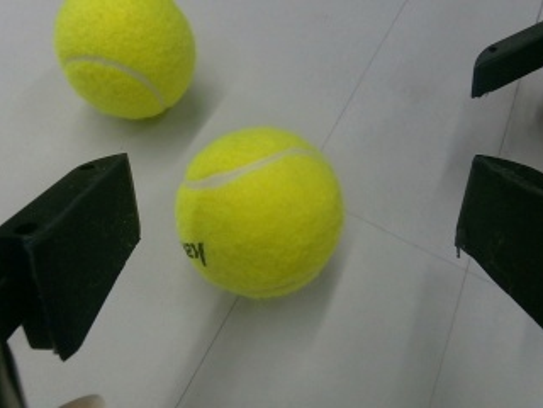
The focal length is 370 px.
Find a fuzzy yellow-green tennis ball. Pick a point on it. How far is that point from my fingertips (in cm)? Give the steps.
Where the fingertips would meet: pixel (290, 188), depth ≈ 10.8 cm
Fuzzy yellow-green tennis ball: pixel (123, 38), depth ≈ 15.8 cm
Forward = object depth - fingertip depth = 15.8 - 10.8 = 5.0 cm
Right of the fingertips ≈ -7.0 cm
Down from the fingertips ≈ -6.7 cm
Straight-line distance = √(forward² + right² + down²) = √(5.0² + (-7.0)² + (-6.7)²) = 10.9 cm
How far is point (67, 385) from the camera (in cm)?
14.5
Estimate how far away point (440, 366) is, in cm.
16.0
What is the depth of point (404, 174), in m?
0.21
